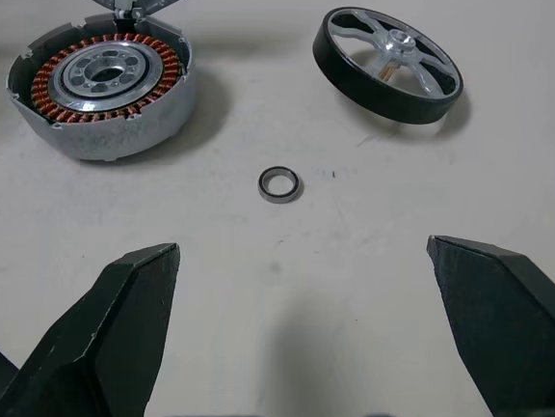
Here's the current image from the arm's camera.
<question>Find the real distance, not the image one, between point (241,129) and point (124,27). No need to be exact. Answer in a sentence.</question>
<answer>The distance is about 0.10m.</answer>
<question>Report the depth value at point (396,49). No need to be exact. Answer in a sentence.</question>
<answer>Its depth is about 0.21m.</answer>
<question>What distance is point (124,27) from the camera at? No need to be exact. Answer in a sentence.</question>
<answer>I'd say 0.22m.</answer>
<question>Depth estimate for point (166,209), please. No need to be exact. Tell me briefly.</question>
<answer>Roughly 0.18m from the viewpoint.</answer>
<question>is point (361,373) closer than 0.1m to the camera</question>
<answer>No.</answer>
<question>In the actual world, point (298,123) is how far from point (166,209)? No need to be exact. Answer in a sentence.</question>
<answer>It's about 0.09m.</answer>
